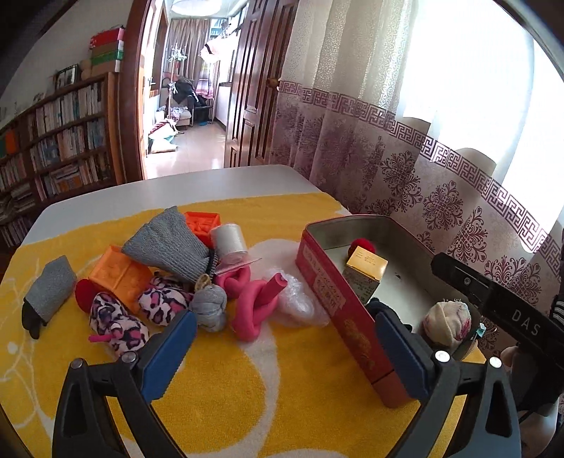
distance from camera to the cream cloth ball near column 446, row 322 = 19.8 centimeters
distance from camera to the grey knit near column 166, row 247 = 19.1 centimeters
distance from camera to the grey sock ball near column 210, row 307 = 17.9 centimeters
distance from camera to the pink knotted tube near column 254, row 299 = 20.0 centimeters
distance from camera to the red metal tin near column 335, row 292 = 22.8 centimeters
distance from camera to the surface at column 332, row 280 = 22.9 centimeters
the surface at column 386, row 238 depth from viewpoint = 35.7 centimeters
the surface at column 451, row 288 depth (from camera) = 24.7 centimeters
